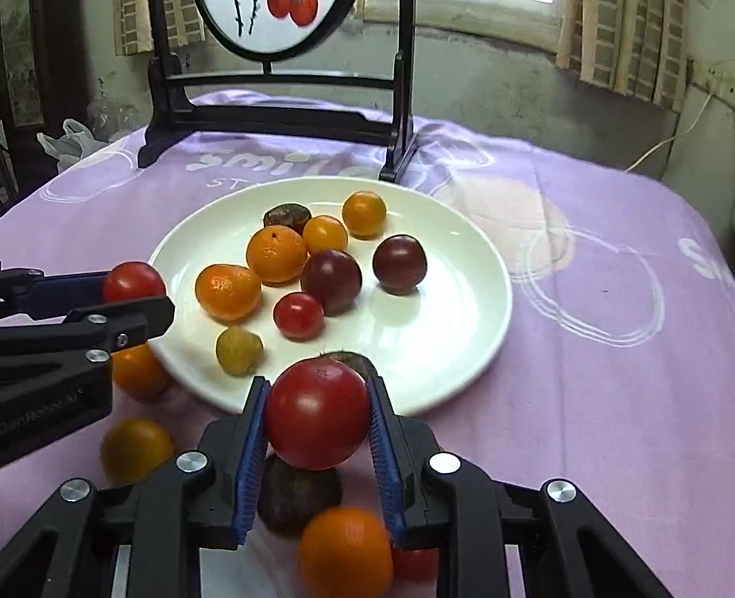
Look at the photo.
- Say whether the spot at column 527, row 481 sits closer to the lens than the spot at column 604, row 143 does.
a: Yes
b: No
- a
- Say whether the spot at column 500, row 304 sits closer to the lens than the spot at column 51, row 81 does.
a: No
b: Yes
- b
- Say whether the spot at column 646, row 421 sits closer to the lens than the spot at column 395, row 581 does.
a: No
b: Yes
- a
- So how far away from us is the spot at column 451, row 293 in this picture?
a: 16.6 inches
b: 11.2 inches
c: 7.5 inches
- b
